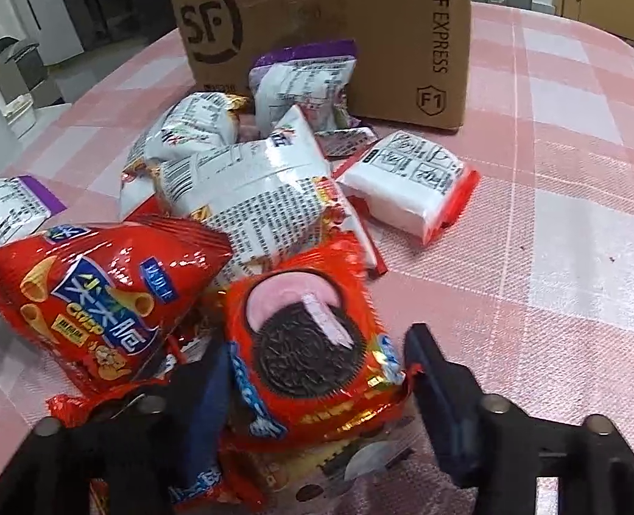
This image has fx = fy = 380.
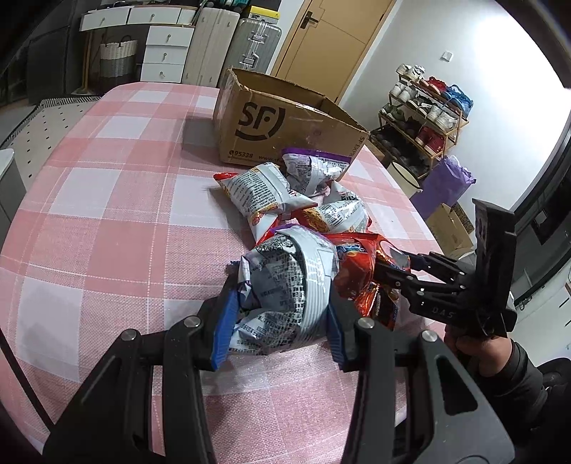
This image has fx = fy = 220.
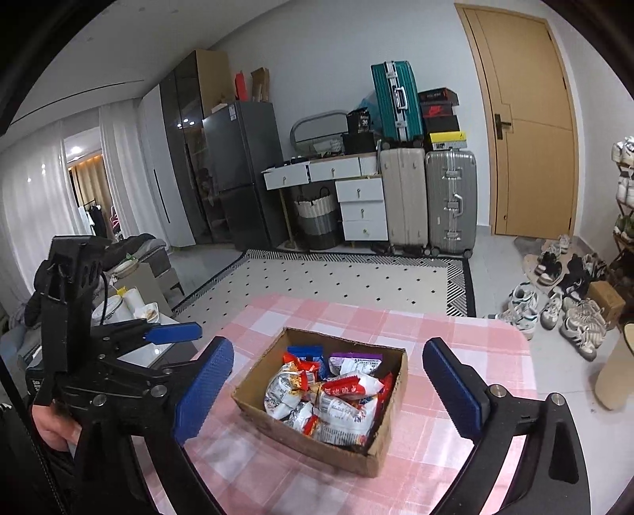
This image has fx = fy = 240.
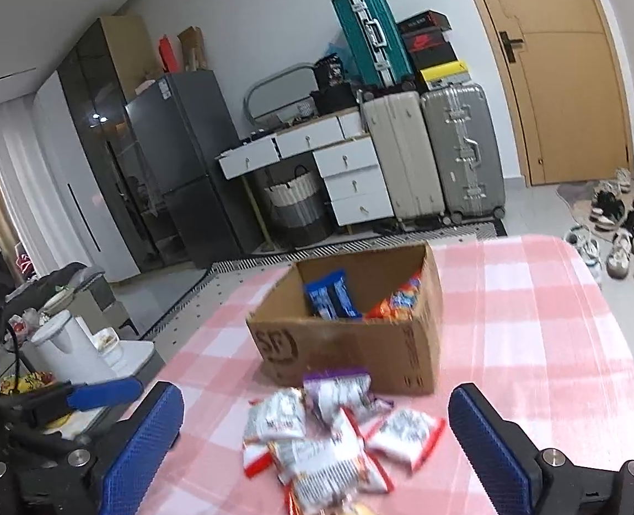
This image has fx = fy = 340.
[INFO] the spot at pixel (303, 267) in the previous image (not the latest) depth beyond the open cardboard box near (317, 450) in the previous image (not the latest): 207.6 cm.
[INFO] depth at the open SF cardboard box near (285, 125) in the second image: 33.0 cm.
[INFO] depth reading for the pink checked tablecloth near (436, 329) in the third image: 56.2 cm.
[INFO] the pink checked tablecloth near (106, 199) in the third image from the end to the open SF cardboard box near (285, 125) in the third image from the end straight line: 29.4 cm.
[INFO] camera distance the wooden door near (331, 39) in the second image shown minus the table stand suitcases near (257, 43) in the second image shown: 80.2 cm.
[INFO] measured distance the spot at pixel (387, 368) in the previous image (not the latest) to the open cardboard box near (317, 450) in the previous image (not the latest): 18.3 cm.
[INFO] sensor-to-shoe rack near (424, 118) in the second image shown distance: 170.2 cm.
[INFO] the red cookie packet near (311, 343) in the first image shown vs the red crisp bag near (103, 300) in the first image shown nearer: The red cookie packet.
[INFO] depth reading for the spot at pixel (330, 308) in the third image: 71.9 cm.
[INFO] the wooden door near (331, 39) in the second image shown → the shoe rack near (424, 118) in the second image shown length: 201.0 cm.
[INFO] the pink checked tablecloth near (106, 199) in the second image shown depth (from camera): 23.3 cm.
